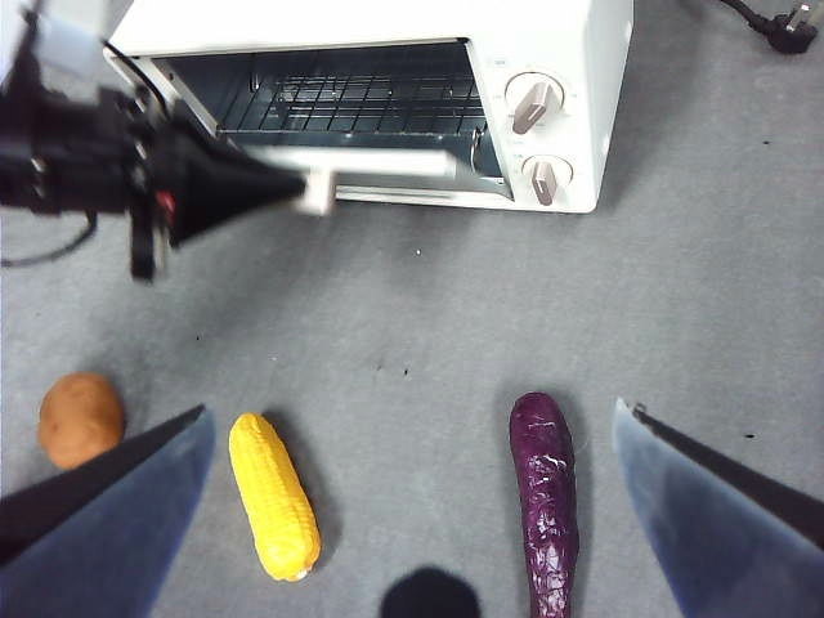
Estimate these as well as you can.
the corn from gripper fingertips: 319 mm
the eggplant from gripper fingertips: 264 mm
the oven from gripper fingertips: 275 mm
